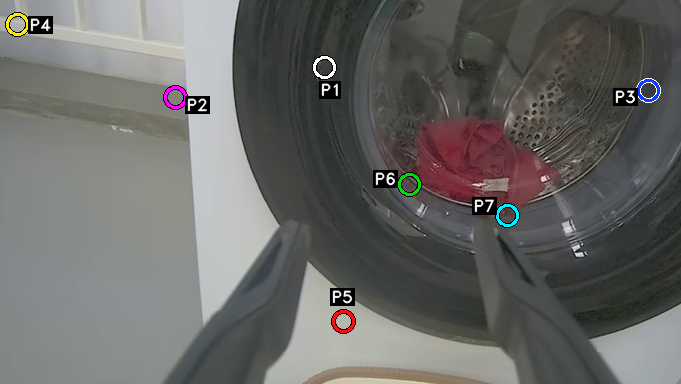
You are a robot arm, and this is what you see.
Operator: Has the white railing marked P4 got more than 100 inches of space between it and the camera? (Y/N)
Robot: N
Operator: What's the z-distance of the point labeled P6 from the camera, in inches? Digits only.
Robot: 17.4
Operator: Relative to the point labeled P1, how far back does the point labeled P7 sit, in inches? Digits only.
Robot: 3.9
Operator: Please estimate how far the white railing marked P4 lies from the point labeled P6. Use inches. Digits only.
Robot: 44.6
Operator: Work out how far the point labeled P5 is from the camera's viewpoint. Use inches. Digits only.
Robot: 18.9
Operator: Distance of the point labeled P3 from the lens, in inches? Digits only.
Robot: 13.1
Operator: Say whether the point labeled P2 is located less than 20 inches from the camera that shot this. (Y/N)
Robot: N
